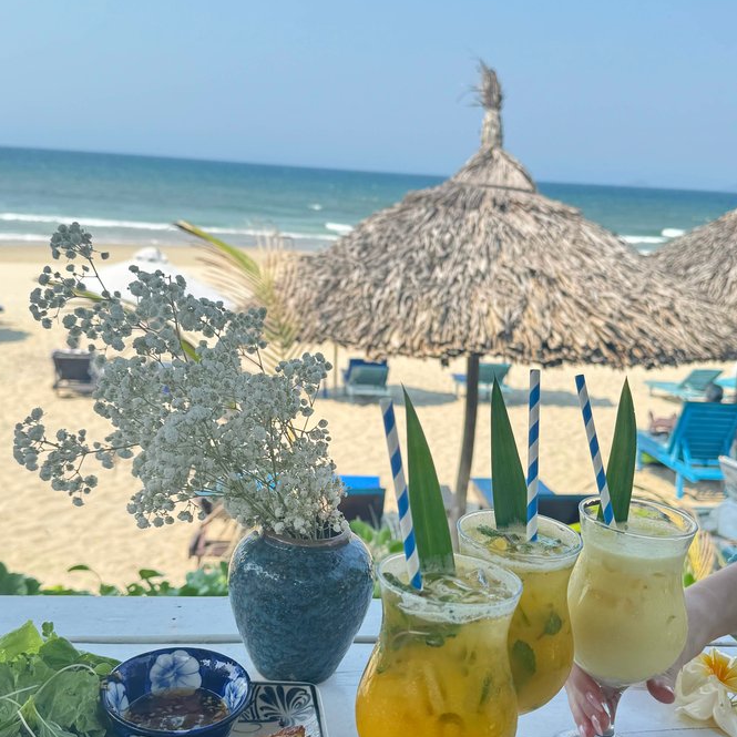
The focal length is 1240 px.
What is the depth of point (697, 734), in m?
0.84
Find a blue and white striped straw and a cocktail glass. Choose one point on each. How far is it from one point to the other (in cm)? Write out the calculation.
Blue and white striped straw: at (400, 495), depth ≈ 61.9 cm
Cocktail glass: at (433, 730), depth ≈ 61.1 cm
Difference in the image plane ≈ 11.6 cm
Depth difference = 61.9 − 61.1 = 0.8 cm
Total distance = √(difference in the image plane² + depth difference²) = √(11.6² + 0.8²) = 11.6 cm
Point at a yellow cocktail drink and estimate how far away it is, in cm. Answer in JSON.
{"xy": [623, 630], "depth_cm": 74.5}
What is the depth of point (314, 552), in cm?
80.6
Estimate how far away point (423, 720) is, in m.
0.61
